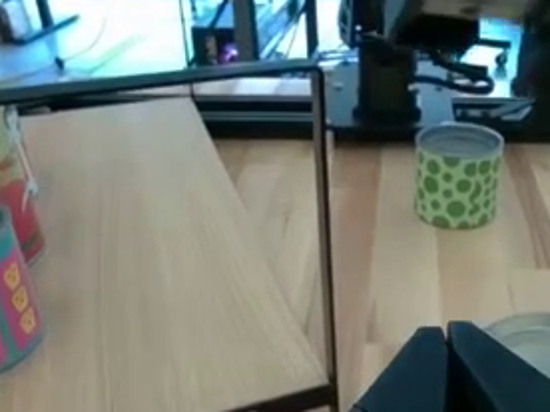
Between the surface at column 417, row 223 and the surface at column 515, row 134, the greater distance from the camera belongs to the surface at column 515, row 134.
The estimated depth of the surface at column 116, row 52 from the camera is 144.7 inches.
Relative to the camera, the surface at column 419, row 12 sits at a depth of 7.5 inches.
